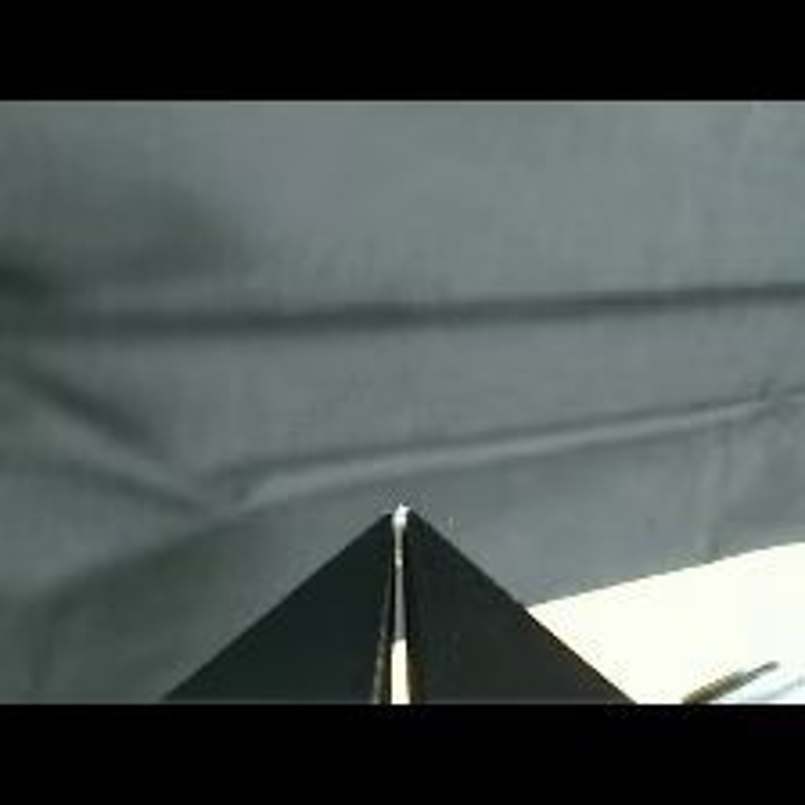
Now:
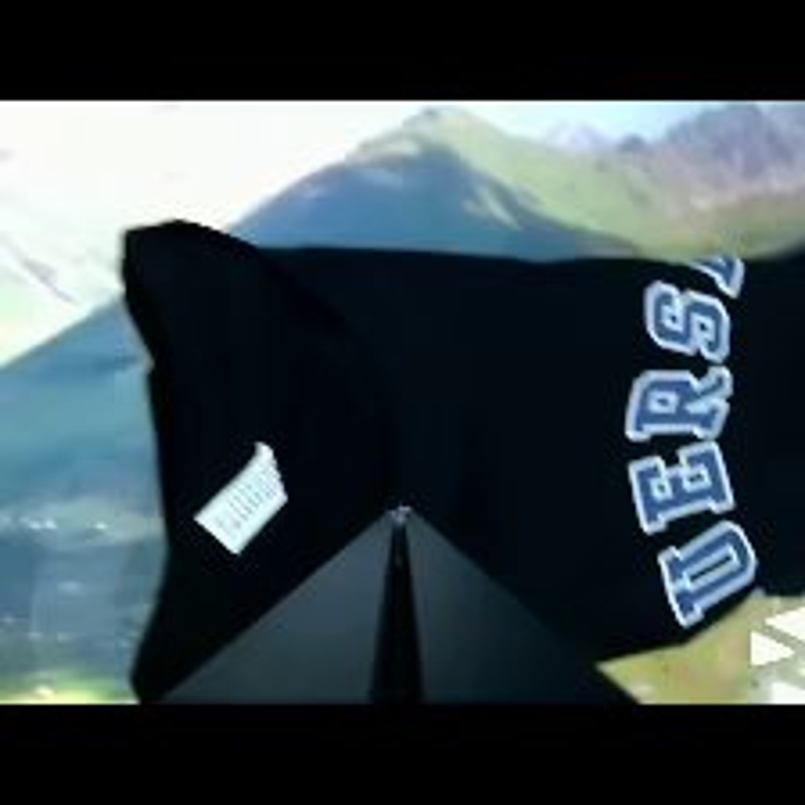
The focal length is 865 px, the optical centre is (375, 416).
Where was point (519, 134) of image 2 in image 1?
out of view
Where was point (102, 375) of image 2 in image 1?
out of view
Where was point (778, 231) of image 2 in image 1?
out of view
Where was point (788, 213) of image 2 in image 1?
out of view
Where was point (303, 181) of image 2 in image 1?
out of view
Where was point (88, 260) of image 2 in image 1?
out of view
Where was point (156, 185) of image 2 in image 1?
out of view
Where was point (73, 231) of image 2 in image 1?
out of view
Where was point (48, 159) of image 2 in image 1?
out of view
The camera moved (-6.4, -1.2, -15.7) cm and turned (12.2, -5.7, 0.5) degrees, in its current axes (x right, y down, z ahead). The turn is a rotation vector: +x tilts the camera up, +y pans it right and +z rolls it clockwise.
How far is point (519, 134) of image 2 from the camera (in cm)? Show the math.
In image 1: out of view, so can't triangulate
Estimated depth ≈ 36.3 cm
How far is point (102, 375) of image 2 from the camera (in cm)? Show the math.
In image 1: out of view, so can't triangulate
Estimated depth ≈ 30.6 cm
